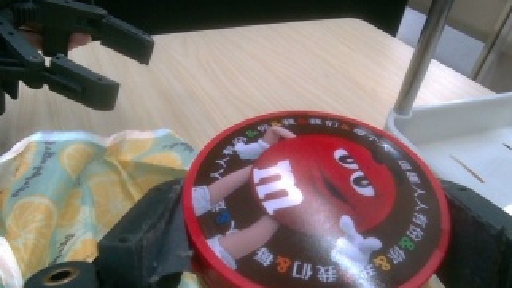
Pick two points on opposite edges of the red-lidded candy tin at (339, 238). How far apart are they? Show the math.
Actual size ≈ 5.5 cm
Edge pixels: (191, 238), (447, 238)
Apparent size = 447 − 191 = 256 px
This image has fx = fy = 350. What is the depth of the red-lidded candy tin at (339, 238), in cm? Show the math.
Depth = focal length × actual size ÷ apparent size = 350 × 5.5 ÷ 256 = 7.5 cm
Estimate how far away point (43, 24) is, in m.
0.253
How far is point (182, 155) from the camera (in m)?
0.222
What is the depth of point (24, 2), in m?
0.240
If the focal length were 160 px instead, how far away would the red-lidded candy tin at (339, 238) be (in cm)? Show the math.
Depth = focal length × actual size ÷ apparent size = 160 × 5.5 ÷ 256 = 3.4 cm
